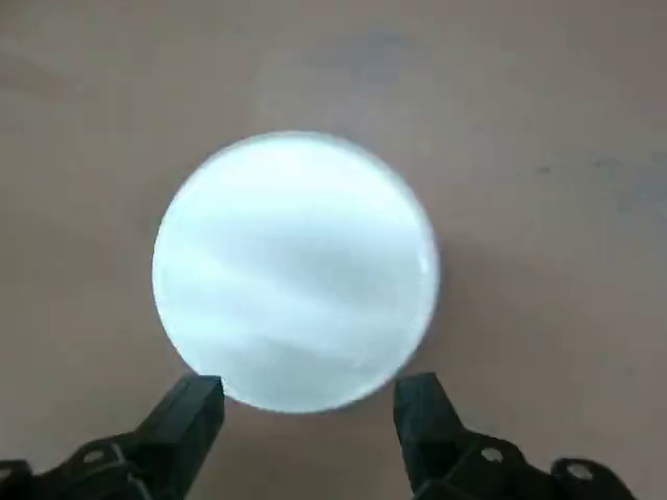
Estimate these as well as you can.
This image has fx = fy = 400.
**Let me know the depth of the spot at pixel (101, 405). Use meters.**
0.292

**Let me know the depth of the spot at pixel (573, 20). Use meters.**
0.227

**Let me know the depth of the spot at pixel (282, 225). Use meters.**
0.231

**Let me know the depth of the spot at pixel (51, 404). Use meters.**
0.294

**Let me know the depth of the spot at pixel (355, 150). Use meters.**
0.235

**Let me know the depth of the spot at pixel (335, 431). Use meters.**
0.284

